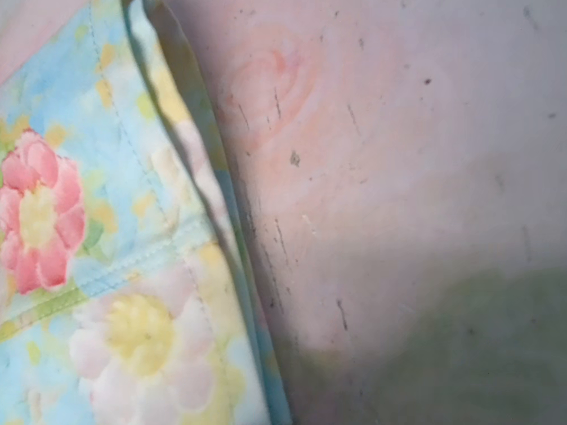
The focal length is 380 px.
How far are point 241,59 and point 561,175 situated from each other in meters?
0.091

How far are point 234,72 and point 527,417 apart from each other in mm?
115

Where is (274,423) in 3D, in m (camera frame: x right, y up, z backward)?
(-0.002, -0.050, -0.092)

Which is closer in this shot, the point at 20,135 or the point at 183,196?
the point at 183,196

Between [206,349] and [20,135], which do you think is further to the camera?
[20,135]

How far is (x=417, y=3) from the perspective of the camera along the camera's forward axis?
0.112m

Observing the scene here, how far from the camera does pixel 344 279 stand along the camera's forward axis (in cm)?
10.0

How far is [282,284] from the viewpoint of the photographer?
0.105 metres

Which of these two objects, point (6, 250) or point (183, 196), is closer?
point (183, 196)

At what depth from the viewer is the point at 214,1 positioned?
136 mm

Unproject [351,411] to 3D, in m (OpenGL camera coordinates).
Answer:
(0.016, -0.046, -0.092)

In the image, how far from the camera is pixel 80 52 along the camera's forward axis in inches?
4.17

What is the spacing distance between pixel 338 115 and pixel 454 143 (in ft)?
0.100

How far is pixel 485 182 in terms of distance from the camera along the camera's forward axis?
0.096 metres

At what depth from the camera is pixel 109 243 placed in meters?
0.101

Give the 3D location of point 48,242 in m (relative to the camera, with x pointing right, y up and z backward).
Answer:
(-0.072, -0.009, -0.109)

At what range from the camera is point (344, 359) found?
3.76 inches

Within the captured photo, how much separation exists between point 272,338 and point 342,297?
0.072 feet

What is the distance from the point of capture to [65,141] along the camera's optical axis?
0.106 m

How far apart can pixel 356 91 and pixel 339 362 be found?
6.9 cm
